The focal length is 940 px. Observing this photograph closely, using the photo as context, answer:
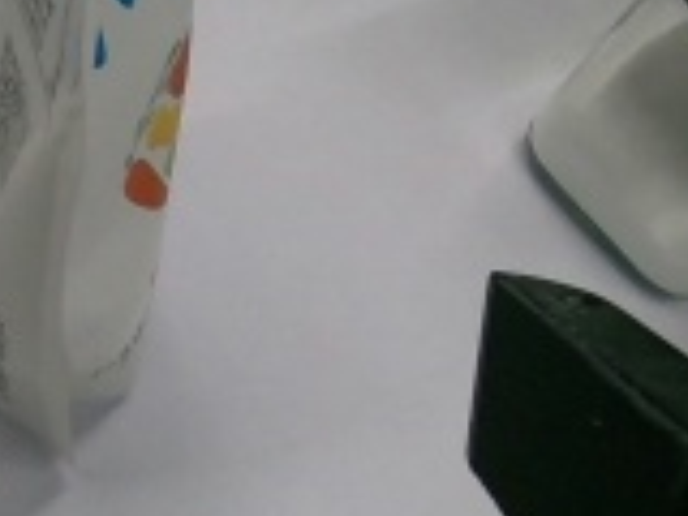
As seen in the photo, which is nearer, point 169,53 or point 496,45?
point 169,53

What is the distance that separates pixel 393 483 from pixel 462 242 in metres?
0.079

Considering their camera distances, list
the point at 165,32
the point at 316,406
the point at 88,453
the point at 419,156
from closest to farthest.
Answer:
the point at 165,32 < the point at 88,453 < the point at 316,406 < the point at 419,156

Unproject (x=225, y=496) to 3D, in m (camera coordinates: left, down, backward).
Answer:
(0.025, 0.050, -0.194)

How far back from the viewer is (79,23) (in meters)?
0.116

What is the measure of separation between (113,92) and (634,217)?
0.190 m

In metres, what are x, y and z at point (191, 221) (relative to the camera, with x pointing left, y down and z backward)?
(0.039, -0.009, -0.233)

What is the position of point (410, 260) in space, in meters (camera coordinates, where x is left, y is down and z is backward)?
(-0.016, 0.001, -0.256)

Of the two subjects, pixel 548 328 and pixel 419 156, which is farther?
pixel 419 156

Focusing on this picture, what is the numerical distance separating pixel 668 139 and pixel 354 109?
0.268ft

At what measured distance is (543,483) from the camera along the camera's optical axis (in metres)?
0.097

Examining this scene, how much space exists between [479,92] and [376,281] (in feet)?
0.300

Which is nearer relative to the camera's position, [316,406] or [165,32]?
[165,32]

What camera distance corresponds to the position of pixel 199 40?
272mm

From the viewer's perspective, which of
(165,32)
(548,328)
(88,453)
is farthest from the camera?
(88,453)

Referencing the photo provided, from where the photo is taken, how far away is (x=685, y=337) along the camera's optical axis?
281mm

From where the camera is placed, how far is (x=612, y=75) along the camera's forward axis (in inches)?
10.67

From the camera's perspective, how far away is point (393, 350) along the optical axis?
0.236 m

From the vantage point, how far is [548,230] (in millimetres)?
284

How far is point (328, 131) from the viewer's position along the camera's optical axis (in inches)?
10.71

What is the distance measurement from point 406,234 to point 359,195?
16 mm

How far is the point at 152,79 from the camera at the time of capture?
0.400ft

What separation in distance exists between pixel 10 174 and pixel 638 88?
17.9 centimetres
